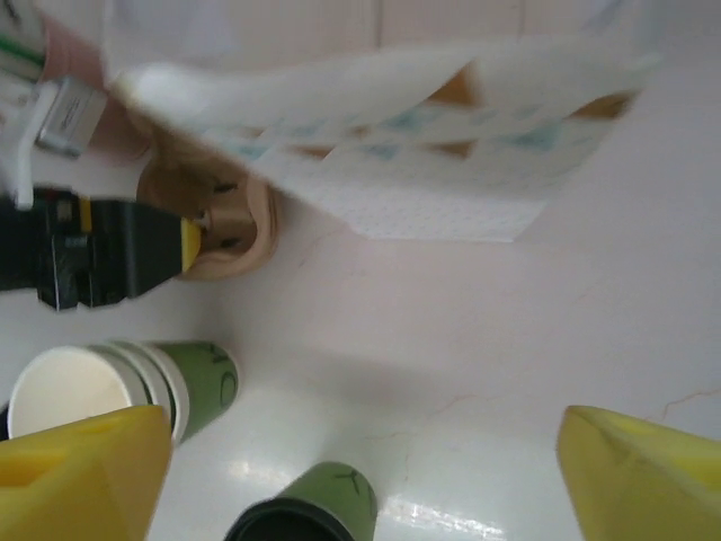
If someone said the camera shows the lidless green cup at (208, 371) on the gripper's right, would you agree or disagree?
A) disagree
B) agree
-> A)
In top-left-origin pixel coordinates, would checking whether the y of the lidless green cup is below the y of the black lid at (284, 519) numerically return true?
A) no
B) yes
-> B)
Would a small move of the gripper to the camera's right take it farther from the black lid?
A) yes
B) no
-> A)
